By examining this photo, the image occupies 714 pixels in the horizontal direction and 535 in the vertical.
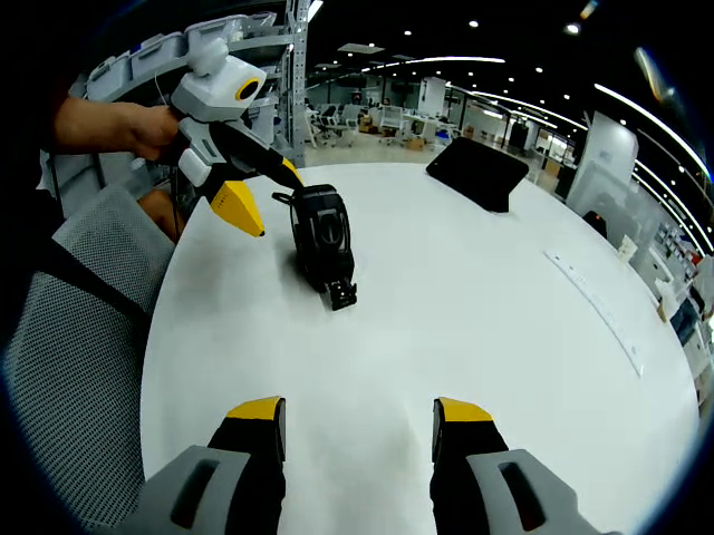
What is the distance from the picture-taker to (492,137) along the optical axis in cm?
397.2

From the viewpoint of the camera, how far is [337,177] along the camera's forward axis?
47.3cm

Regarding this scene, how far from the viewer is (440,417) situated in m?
0.085

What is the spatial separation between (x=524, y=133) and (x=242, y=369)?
6141mm

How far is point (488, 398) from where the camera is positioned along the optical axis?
157 millimetres

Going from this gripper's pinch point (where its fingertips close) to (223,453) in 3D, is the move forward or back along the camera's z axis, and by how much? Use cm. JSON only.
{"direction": "back", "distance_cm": 7.3}

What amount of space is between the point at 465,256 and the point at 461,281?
2.14 inches

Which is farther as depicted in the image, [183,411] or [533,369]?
[533,369]

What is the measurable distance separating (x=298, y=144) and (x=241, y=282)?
862mm

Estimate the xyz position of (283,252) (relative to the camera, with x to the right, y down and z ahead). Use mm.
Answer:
(-91, -37, 275)

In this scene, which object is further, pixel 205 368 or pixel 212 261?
pixel 212 261

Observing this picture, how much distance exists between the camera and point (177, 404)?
0.428ft

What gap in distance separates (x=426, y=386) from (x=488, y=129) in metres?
5.907

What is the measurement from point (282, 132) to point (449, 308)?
1.463 meters

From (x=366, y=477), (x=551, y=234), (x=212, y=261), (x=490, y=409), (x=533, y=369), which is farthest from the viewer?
(x=551, y=234)

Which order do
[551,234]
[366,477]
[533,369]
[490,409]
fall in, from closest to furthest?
1. [366,477]
2. [490,409]
3. [533,369]
4. [551,234]

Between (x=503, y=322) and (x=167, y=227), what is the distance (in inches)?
43.89

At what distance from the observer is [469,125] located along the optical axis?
402.2cm

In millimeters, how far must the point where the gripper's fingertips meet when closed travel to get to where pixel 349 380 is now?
46

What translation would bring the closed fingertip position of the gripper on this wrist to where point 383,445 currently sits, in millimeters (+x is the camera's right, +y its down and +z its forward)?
(12, 48, 7)

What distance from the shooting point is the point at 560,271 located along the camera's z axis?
0.296m

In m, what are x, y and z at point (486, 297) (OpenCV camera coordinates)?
(0.144, 0.016, 0.240)

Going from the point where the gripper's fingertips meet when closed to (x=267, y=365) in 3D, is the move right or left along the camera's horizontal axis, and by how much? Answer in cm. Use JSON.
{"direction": "left", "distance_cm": 7.8}

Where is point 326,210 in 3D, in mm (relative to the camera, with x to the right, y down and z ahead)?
(-30, -65, 202)

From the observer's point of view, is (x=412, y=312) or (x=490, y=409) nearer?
(x=490, y=409)

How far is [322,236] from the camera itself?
0.204m

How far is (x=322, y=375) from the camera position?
0.555 ft
